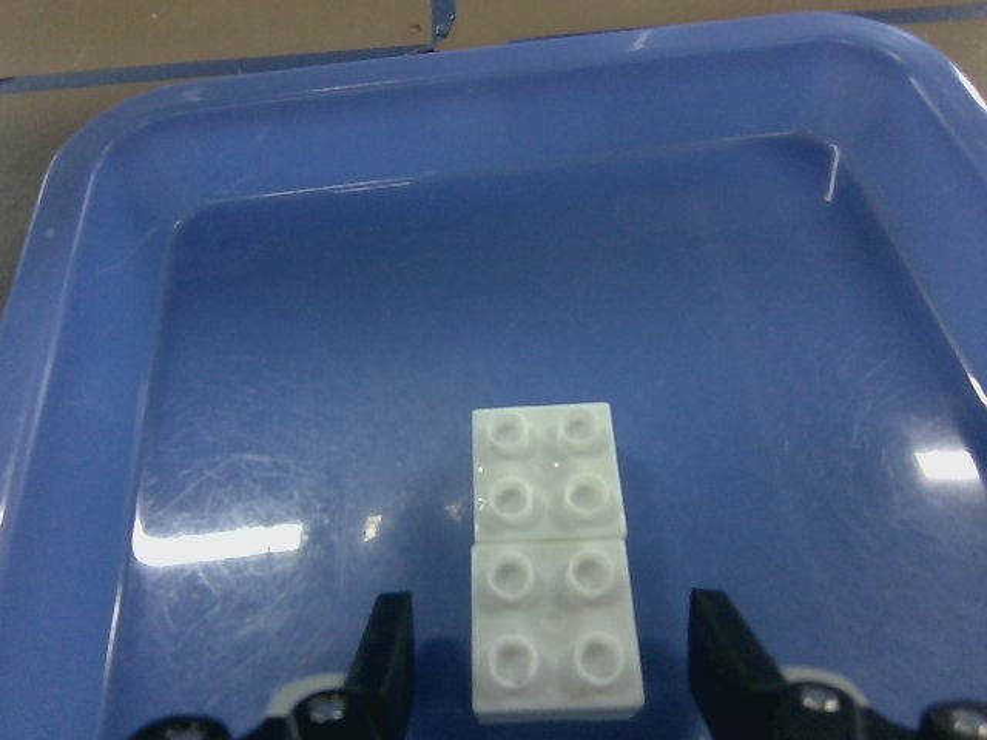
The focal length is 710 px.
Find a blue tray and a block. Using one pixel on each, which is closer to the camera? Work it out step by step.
Blue tray: pixel (711, 230), depth ≈ 21.8 cm
Block: pixel (546, 478), depth ≈ 15.5 cm
Depths: 15.5 < 21.8
Closer to the camera: block
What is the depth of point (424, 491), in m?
0.177
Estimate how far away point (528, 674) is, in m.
0.133
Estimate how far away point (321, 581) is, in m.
0.165
